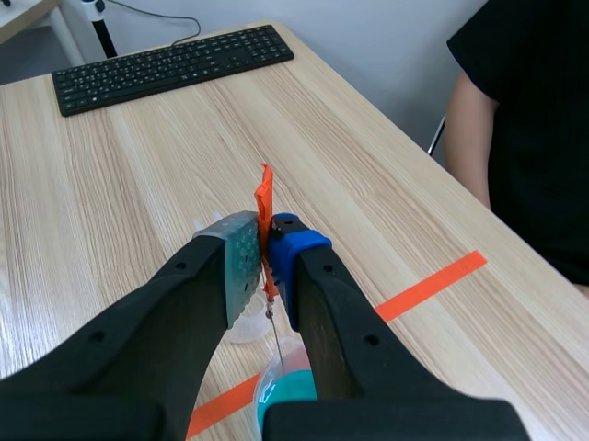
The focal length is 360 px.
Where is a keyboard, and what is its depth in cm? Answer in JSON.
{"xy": [120, 80], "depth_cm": 62.9}
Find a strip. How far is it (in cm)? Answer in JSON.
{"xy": [237, 397], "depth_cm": 34.5}
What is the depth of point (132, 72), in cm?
64.2
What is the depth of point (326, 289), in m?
0.081
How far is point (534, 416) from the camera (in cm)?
33.8
